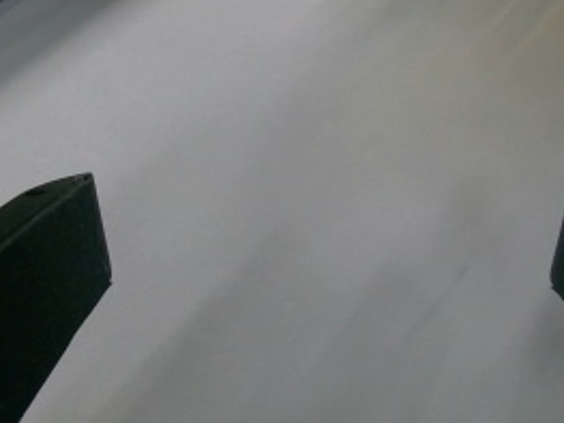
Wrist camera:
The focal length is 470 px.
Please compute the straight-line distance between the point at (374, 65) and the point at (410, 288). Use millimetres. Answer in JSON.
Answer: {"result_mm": 79}
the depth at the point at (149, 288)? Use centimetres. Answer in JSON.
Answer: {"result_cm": 13.4}
